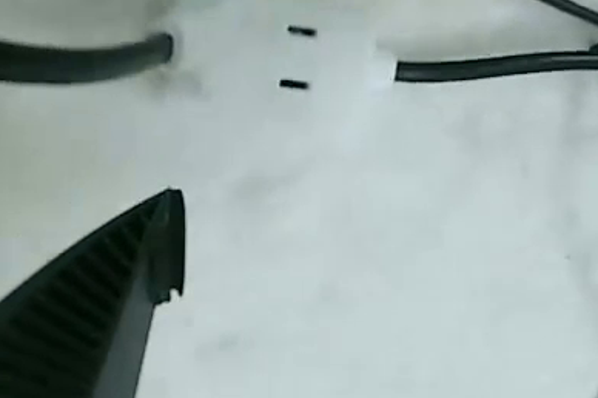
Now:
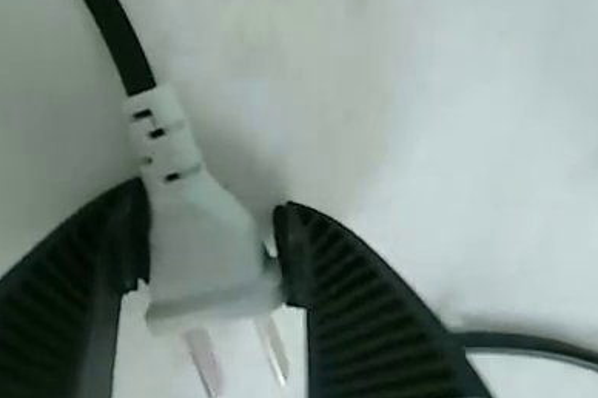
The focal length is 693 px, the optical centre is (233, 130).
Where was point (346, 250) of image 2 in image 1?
on the gripper
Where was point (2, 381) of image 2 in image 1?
on the gripper
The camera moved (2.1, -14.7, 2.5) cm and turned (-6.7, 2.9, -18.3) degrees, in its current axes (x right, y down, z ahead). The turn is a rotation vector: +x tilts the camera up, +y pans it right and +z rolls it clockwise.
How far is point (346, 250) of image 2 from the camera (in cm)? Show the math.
Match in image 1: it moves with the camera, so can't triangulate
Depth by eye ≈ 11.2 cm
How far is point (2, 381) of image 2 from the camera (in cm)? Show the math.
Match in image 1: it moves with the camera, so can't triangulate
Depth by eye ≈ 8.7 cm
